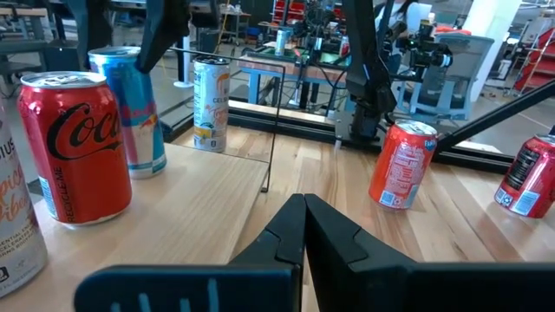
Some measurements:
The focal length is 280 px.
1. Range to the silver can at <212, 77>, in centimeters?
44.4 cm, roughly.
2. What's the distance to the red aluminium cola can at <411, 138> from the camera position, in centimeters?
It's 36.1 cm away.
